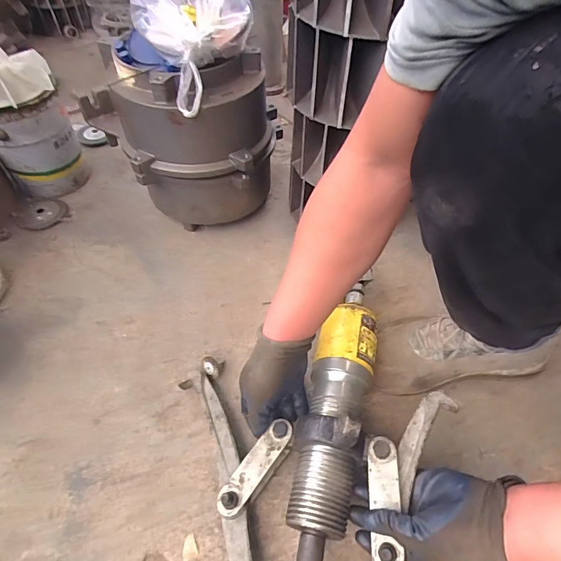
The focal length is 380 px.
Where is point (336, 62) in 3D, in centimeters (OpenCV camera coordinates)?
(8.5, -33.1, 57.9)

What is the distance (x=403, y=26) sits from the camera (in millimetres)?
259

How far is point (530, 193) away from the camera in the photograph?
21.3cm

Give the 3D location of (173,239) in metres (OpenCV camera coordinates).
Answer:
(-0.221, -0.085, 0.797)

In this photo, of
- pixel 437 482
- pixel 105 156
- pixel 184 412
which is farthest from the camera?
pixel 105 156

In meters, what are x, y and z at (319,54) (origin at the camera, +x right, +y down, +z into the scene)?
(0.058, -0.330, 0.557)

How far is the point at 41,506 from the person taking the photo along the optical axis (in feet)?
1.647

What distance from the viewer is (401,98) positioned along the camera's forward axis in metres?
0.284

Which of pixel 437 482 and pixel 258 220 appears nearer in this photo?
pixel 437 482

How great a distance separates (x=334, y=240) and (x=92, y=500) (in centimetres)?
46.3

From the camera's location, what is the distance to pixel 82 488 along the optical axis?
1.691 feet

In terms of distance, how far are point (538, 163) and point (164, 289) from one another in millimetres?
636

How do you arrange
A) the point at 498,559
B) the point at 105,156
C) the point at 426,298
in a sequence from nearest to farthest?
the point at 498,559 → the point at 426,298 → the point at 105,156

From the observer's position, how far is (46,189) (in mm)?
853

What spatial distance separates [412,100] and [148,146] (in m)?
0.497

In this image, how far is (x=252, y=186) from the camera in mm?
716

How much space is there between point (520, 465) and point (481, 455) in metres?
0.052

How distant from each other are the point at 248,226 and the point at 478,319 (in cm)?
53.0

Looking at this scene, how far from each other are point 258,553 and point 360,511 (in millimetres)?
137

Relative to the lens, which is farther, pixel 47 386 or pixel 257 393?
pixel 47 386

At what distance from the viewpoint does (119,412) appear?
578mm

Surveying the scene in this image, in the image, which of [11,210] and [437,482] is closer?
[437,482]

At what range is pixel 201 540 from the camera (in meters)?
0.478
